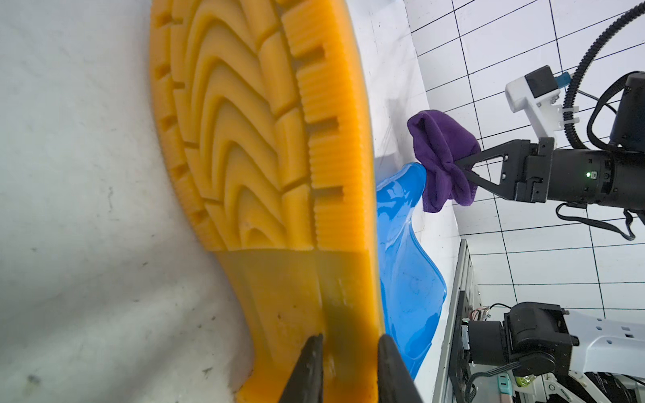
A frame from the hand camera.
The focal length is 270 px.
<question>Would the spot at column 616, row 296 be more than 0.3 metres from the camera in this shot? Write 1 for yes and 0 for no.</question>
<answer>1</answer>
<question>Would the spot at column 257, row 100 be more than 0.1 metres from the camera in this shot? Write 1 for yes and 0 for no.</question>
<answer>0</answer>
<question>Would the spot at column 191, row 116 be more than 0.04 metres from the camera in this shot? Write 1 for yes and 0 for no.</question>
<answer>1</answer>
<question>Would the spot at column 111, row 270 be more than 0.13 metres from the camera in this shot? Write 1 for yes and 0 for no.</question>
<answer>0</answer>
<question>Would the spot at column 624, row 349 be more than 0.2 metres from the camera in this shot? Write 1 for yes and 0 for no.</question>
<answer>1</answer>
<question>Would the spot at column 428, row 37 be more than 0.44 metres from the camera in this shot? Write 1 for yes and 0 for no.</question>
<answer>1</answer>
